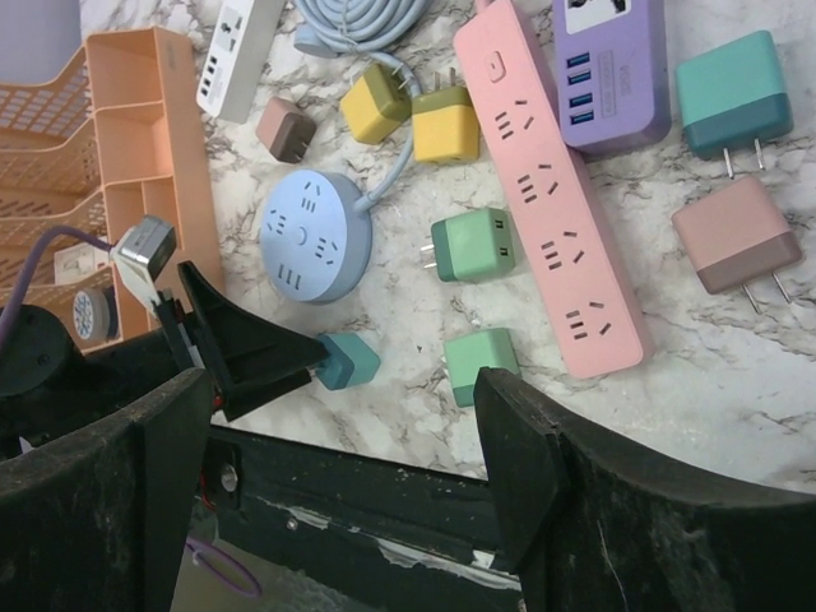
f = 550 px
[request] Would a gripper moving from the pink power strip to the round blue socket hub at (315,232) need to go rightward in the frame?
[reply] no
[request] If you average the pixel positions of the teal plug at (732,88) and the pink power strip, is the result to the right or left of the teal plug?
[reply] left
[request] From the camera's point of view, which way should the gripper move to reach the teal plug, right or left?
[reply] right
[request] With scissors working up from the picture's bottom, which of the pink power strip or the teal plug do they reach first?
[reply] the pink power strip
